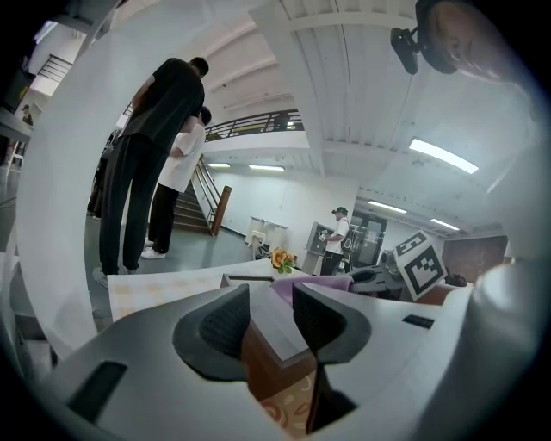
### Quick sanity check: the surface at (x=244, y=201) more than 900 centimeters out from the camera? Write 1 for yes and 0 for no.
0

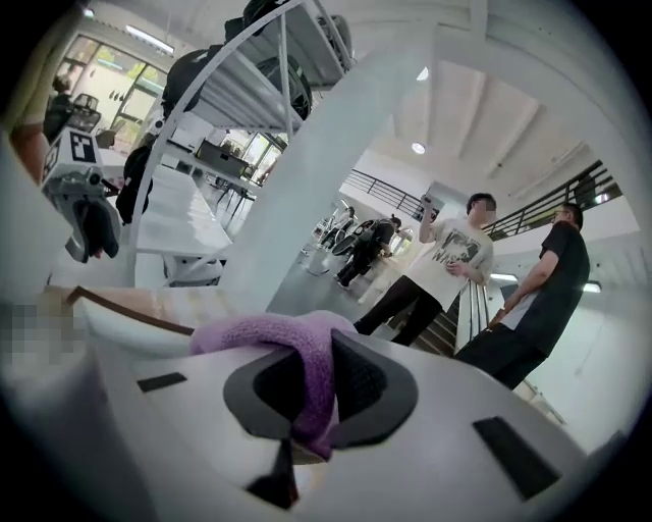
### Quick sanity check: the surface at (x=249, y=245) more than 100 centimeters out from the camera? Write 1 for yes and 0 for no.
0

